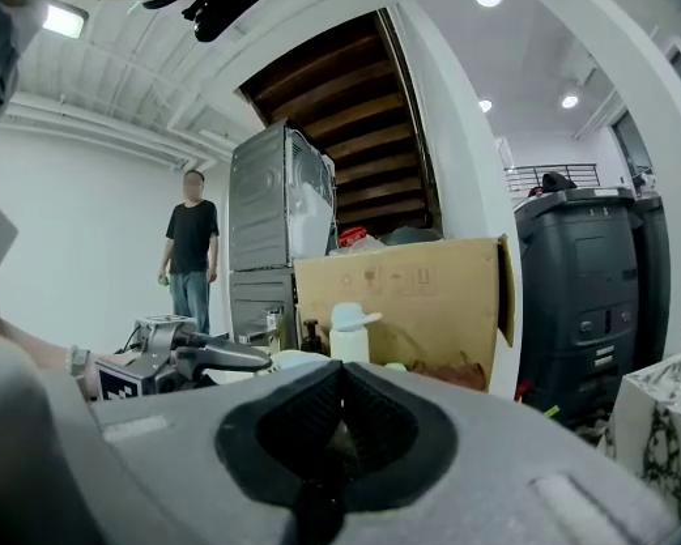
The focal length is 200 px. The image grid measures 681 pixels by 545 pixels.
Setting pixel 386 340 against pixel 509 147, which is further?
pixel 509 147

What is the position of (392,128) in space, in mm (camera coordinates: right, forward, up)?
(498, 1584, 1353)

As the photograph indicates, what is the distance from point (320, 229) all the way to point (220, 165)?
8.722 ft

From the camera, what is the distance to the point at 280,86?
1.30 meters

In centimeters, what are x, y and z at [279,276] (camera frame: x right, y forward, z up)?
(-31.6, 99.2, -2.1)

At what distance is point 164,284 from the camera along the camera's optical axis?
1571mm

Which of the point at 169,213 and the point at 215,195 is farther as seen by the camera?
the point at 215,195

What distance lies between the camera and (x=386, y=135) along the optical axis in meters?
1.62

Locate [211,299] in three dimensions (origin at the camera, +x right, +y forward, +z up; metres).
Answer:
(-1.810, 2.480, -0.397)

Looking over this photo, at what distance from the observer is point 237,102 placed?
53.14 inches

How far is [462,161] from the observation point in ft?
2.33

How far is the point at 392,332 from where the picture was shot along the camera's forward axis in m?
0.48

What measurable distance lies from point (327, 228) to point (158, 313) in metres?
2.31

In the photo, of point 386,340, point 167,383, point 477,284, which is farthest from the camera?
point 386,340

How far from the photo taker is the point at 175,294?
1.52m

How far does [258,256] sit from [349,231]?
0.56 meters

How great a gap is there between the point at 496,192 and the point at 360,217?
2.06 m

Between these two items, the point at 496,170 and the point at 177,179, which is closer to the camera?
the point at 496,170

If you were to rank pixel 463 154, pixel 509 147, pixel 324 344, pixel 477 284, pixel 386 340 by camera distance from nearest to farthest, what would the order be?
pixel 477 284
pixel 386 340
pixel 324 344
pixel 463 154
pixel 509 147

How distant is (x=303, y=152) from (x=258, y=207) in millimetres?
449

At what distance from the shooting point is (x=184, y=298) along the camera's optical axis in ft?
5.06

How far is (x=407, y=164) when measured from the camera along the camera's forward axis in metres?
1.80

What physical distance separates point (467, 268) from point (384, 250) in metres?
0.19
